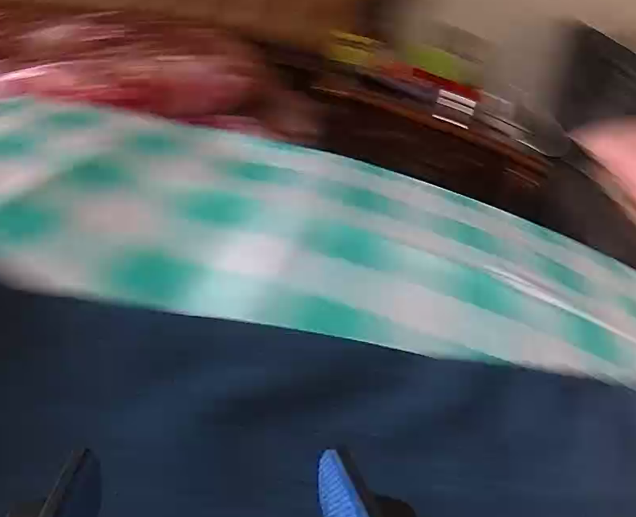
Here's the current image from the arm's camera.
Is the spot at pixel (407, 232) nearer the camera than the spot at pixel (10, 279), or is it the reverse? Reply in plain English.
Of the spot at pixel (407, 232) and the spot at pixel (10, 279), the one in front from the camera's view is the spot at pixel (10, 279).
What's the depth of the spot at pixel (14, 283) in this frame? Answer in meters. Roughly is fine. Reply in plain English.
Looking through the camera, the spot at pixel (14, 283) is about 0.26 metres away.
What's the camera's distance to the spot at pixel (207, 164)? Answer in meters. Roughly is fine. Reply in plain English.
The spot at pixel (207, 164) has a depth from the camera of 0.50 metres.
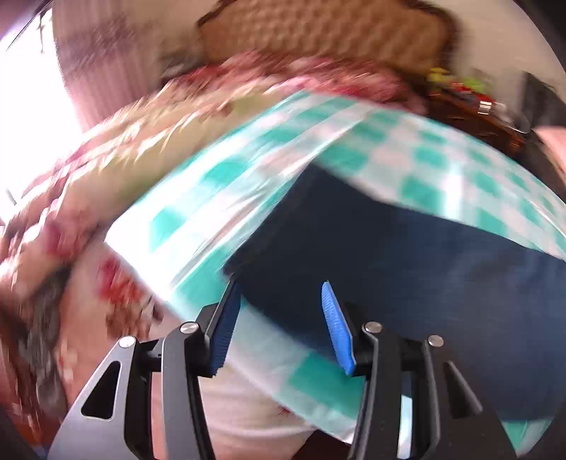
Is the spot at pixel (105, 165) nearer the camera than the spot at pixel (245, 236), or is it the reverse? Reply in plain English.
Of the spot at pixel (105, 165) and the spot at pixel (245, 236), the one in front from the camera's view is the spot at pixel (245, 236).
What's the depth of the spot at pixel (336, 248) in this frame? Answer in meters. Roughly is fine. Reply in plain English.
Looking through the camera, the spot at pixel (336, 248) is about 0.19 metres away.
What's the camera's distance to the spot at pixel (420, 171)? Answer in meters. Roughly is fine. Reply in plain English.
The spot at pixel (420, 171) has a depth from the camera of 0.26 metres.
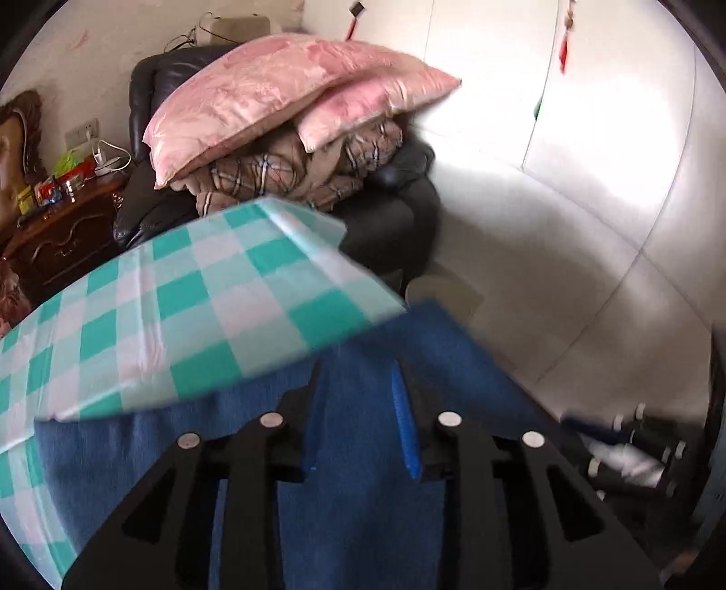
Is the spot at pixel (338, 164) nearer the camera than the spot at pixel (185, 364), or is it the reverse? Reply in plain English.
Of the spot at pixel (338, 164) and the spot at pixel (185, 364), the one in front from the camera's view is the spot at pixel (185, 364).
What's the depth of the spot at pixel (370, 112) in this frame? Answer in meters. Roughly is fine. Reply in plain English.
Looking through the camera, the spot at pixel (370, 112) is about 0.55 metres away.
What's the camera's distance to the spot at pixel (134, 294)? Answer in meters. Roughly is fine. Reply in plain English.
The spot at pixel (134, 294) has a depth from the camera of 0.28 metres.
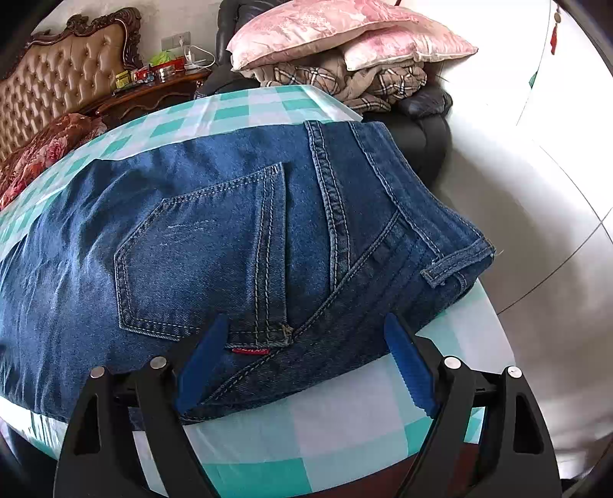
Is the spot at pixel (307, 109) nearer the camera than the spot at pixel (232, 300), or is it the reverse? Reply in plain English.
Of the spot at pixel (307, 109) and the spot at pixel (232, 300), the one in front from the camera's view is the spot at pixel (232, 300).
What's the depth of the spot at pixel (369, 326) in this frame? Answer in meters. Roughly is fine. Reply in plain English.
Looking through the camera, the spot at pixel (369, 326) is about 0.11 metres away.
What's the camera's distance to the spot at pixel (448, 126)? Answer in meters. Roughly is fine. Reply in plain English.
The spot at pixel (448, 126) has a depth from the camera of 0.69 metres.
